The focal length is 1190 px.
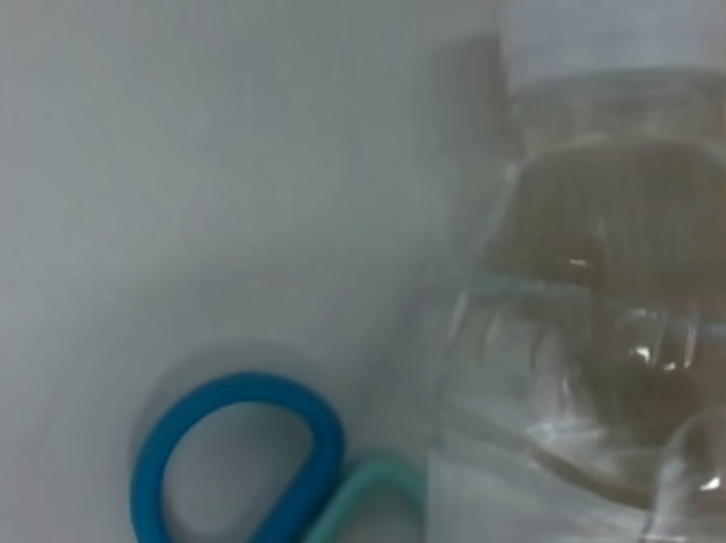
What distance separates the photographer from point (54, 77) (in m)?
0.185

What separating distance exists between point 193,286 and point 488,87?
0.195 ft

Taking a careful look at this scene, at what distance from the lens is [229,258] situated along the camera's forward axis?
7.42 inches

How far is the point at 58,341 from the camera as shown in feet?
0.599

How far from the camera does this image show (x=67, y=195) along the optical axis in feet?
0.603

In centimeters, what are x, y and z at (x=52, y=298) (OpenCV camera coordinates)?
(-4.8, 0.4, 18.3)

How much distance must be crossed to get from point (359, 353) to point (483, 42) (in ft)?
0.184

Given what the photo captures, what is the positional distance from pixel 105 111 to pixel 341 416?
0.201 ft

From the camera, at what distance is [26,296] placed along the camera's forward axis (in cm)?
18.2

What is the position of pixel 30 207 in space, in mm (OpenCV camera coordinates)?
(-51, -10, 183)

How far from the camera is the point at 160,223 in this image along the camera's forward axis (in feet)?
0.612

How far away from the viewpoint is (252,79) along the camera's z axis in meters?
0.191

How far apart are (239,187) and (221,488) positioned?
0.047m

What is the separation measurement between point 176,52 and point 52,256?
0.124ft

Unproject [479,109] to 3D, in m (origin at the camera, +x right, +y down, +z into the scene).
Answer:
(0.019, -0.027, 0.198)

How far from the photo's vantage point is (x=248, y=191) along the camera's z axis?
7.46 inches

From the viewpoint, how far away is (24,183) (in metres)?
0.183
